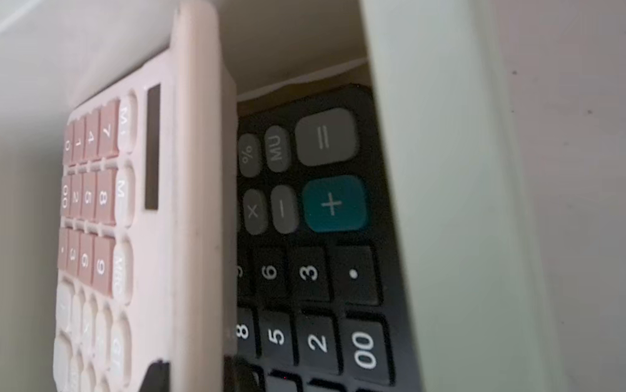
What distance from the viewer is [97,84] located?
0.140 m

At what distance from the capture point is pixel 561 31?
0.179 meters

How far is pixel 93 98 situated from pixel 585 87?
177 mm

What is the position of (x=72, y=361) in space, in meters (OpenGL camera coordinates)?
(-0.084, -0.055, -0.137)

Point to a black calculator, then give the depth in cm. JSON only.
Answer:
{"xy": [314, 295], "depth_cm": 16.2}

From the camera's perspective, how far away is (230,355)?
0.096 meters

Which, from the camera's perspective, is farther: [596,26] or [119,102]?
[596,26]

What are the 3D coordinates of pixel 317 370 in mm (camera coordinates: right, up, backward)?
(-1, -56, -162)

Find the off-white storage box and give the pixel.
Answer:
(443, 166)

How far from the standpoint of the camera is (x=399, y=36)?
5.8 cm

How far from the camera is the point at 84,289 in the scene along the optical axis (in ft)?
0.437

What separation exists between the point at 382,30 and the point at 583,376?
165 mm

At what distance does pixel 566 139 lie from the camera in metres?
0.180

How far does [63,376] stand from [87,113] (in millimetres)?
93

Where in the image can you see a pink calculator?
[196, 196]

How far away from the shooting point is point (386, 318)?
151mm

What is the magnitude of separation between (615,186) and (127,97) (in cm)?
16.5

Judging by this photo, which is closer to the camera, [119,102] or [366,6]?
[366,6]

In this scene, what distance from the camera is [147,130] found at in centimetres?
11.0
